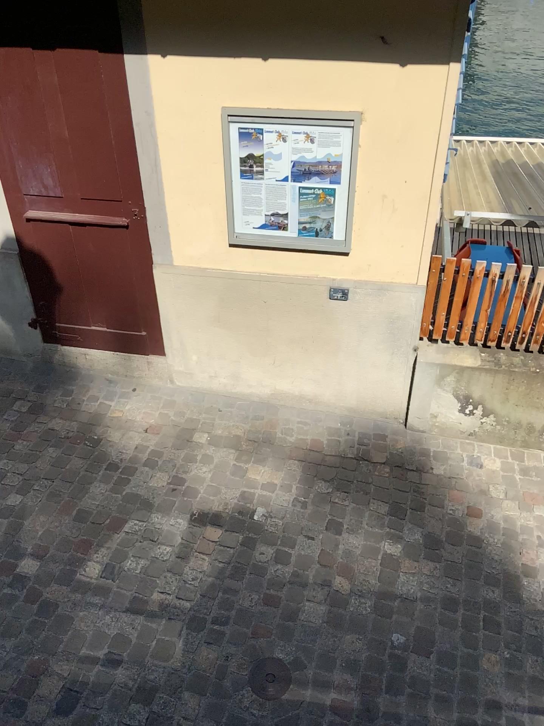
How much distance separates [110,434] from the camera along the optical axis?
3.88 meters

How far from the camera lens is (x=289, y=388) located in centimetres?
402

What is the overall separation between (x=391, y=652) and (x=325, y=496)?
0.97 m

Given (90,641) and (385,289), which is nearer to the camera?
(90,641)

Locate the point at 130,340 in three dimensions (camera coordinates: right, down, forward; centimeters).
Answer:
(-96, -14, 407)

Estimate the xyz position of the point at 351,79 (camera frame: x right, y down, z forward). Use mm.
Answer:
(375, -1347, 2887)

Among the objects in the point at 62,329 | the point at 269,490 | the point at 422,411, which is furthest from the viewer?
the point at 62,329

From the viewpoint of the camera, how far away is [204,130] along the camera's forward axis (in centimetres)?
317

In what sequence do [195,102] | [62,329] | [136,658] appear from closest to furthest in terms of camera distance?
[136,658]
[195,102]
[62,329]

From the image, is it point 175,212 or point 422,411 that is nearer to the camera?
point 175,212

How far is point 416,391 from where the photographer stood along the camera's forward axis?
3.79 m

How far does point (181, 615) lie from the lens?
9.52 feet

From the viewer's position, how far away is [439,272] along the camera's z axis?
11.3ft

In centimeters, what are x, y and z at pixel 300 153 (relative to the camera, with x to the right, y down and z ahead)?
(14, -108, 314)

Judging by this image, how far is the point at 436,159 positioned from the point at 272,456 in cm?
197

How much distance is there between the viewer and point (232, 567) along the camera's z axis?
3.14 metres

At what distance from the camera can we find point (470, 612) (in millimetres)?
2980

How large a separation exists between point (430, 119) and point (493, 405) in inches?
69.9

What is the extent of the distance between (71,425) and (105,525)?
2.85 ft

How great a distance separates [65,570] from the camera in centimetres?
308

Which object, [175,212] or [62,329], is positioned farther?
[62,329]

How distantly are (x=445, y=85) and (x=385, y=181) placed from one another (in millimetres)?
526

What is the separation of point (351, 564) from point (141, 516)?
1184mm
